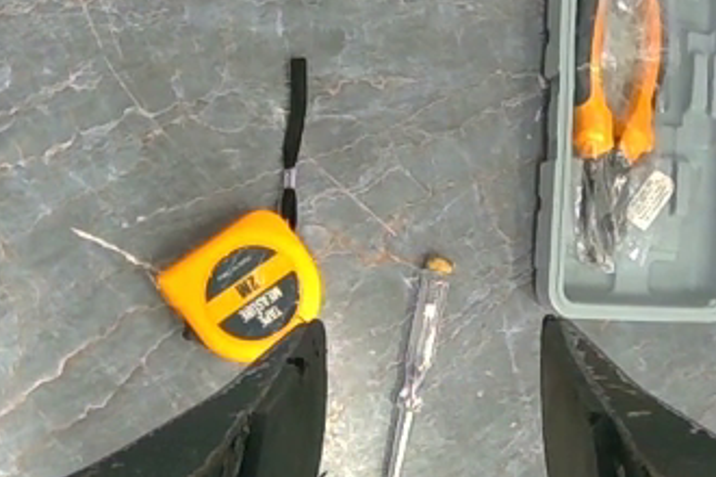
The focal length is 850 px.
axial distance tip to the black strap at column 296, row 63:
23.0 cm.
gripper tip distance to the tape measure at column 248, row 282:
22.7 cm.
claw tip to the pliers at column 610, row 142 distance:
30.9 cm.
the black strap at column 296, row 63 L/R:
Left.
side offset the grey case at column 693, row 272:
14.5 cm right.
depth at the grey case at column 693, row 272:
48.1 cm.
